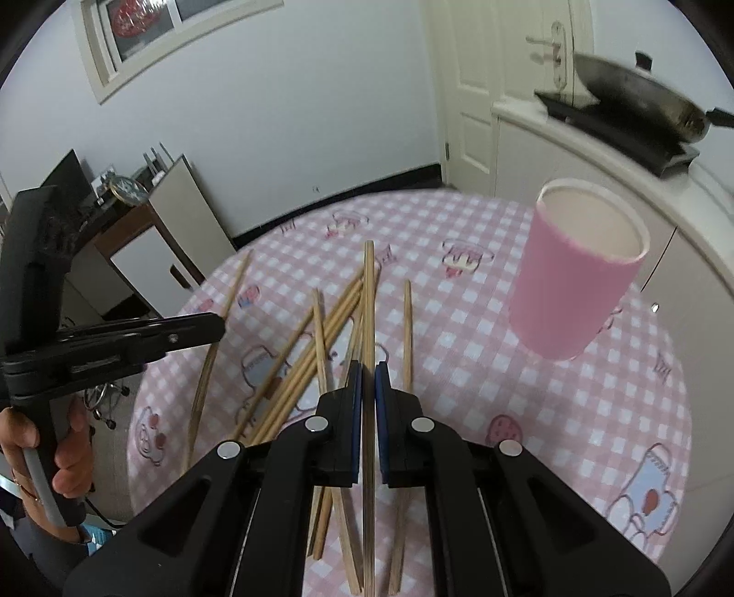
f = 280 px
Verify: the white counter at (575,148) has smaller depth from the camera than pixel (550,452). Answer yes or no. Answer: no
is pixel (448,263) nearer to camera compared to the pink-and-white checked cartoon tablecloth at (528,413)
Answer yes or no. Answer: no
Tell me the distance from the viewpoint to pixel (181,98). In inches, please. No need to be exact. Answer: 35 inches
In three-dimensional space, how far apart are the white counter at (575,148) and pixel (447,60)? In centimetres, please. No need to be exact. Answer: 120 centimetres
